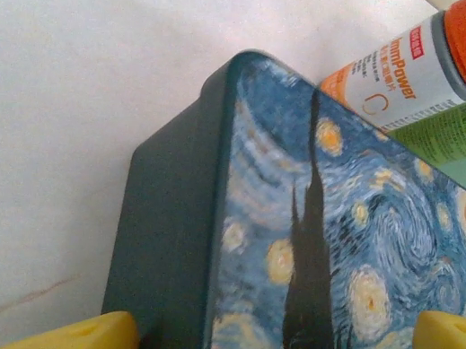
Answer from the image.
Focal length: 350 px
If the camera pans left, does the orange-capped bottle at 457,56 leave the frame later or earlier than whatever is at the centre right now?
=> earlier
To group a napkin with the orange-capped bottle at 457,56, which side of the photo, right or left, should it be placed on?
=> right
